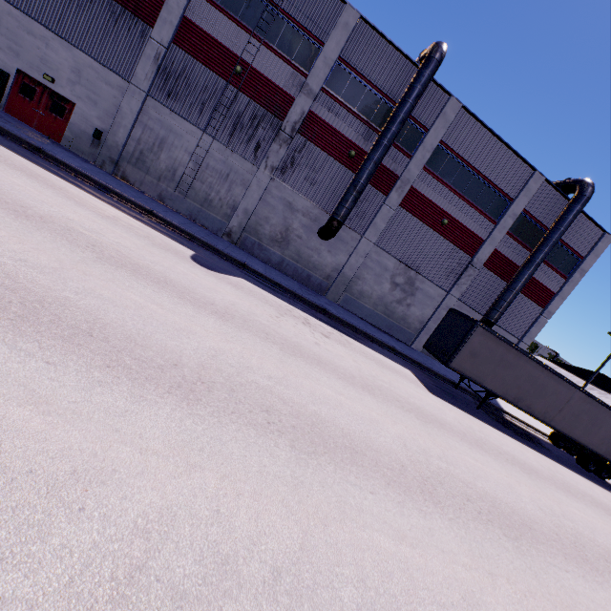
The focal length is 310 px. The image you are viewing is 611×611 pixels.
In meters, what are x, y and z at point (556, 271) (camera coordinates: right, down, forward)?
(19.37, -2.62, 23.61)

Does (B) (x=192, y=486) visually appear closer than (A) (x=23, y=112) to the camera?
Yes

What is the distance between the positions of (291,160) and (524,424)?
23.8 metres

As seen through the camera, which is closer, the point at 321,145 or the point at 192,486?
the point at 192,486

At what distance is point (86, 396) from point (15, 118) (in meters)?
21.7

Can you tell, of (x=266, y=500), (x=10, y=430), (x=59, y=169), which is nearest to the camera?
(x=10, y=430)

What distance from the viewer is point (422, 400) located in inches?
476

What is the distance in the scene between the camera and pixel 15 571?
2.06 meters

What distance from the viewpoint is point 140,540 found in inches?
103

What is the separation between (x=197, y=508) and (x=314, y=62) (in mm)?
21956

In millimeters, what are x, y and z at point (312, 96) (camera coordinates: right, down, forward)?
(423, -12333, 18062)

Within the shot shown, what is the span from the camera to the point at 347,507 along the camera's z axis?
4.37m

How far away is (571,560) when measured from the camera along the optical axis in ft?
22.2

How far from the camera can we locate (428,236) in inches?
848

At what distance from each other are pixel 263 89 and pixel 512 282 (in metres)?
20.7

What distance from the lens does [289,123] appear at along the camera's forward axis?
60.0 ft

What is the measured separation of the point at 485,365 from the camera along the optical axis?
52.8ft

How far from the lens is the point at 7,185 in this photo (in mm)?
8125

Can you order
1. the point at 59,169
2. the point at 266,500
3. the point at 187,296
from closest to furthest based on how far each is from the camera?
the point at 266,500 → the point at 187,296 → the point at 59,169

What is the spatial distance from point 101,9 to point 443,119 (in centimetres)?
1999

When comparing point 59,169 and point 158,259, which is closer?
point 158,259

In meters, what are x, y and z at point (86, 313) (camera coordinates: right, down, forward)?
(-3.62, 0.13, 5.05)

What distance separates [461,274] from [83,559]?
24.5 m
